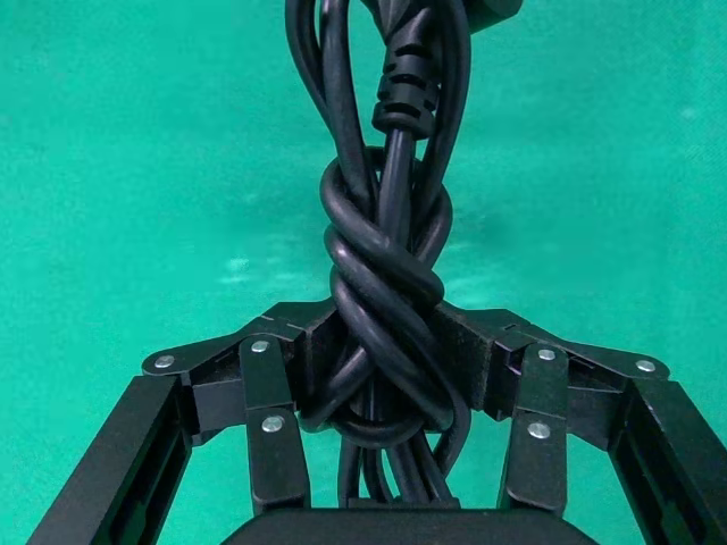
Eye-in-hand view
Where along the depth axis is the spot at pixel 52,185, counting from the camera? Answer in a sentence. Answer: The picture puts the spot at pixel 52,185 at a depth of 290 mm.
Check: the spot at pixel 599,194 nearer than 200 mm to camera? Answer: no
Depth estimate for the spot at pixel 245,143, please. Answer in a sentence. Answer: In camera coordinates, the spot at pixel 245,143 has a depth of 286 mm.
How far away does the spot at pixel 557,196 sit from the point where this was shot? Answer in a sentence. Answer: The distance between the lens and the spot at pixel 557,196 is 305 mm.
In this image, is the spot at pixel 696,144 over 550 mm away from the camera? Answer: no
